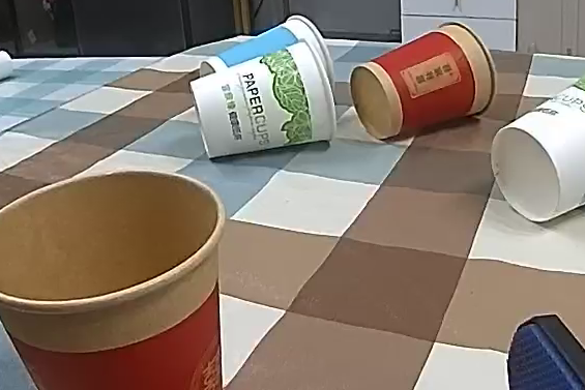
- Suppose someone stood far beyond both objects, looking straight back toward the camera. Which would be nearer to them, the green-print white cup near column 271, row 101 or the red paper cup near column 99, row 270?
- The green-print white cup
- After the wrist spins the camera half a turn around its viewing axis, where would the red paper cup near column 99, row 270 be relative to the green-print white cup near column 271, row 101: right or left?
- Right
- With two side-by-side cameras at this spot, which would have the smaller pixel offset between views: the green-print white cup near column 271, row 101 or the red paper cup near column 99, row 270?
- The green-print white cup
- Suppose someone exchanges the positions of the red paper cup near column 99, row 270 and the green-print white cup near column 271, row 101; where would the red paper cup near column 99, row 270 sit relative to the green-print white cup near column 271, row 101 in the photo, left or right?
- Right
